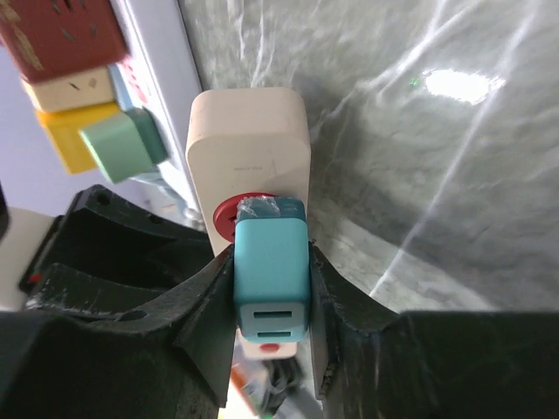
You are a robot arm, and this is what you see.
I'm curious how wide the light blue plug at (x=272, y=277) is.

Something like 0.026 metres.

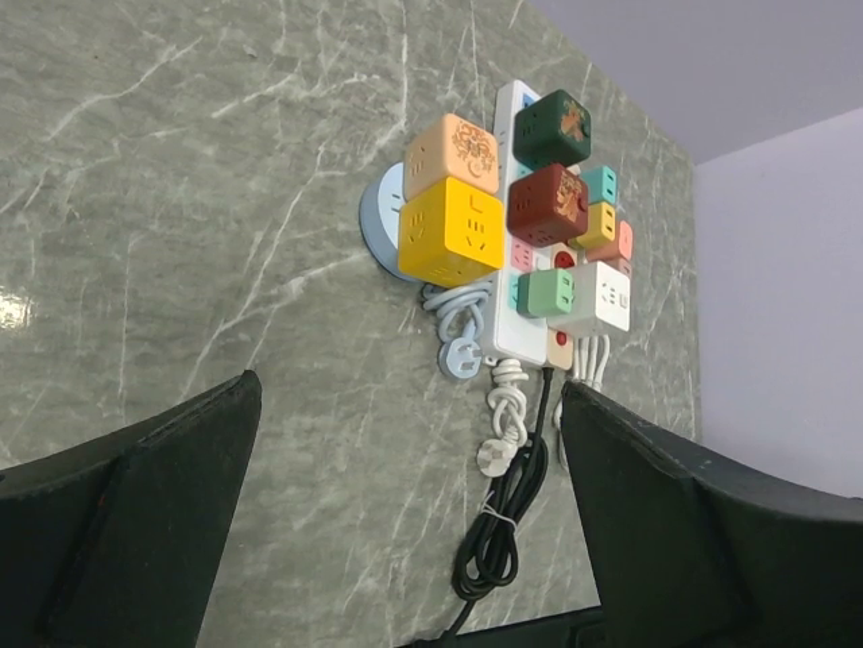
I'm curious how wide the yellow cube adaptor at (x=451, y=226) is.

Something like 0.080 metres.

